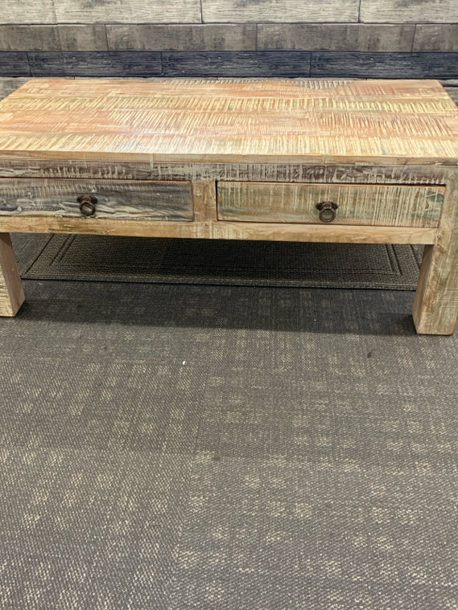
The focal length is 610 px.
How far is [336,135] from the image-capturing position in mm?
1547

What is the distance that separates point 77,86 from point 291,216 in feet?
3.00

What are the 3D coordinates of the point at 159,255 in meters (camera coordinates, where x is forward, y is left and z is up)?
(2.06, 0.23, 0.17)

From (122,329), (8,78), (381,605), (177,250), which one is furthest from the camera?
(8,78)

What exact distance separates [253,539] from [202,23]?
196 cm

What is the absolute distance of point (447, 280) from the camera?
62.8 inches

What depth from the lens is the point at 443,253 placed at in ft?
5.12

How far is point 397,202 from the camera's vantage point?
4.93 ft

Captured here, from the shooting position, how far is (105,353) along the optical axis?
164cm

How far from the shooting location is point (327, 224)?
154 centimetres

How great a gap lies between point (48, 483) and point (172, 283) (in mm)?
807

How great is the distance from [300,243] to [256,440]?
3.09 feet

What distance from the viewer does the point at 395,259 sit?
2022mm

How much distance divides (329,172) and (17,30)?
1647mm

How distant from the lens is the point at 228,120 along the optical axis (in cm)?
166

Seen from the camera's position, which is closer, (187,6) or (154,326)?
(154,326)

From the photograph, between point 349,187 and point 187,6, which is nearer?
point 349,187

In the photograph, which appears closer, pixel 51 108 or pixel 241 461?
pixel 241 461

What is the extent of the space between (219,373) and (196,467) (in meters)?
0.31

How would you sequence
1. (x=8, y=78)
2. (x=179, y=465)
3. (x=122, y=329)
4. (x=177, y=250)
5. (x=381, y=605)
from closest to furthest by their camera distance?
(x=381, y=605) → (x=179, y=465) → (x=122, y=329) → (x=177, y=250) → (x=8, y=78)

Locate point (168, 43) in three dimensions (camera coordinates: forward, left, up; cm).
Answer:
(241, 24, 103)

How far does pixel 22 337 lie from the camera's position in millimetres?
1705

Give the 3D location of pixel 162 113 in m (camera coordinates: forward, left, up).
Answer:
(1.71, 0.18, 0.54)
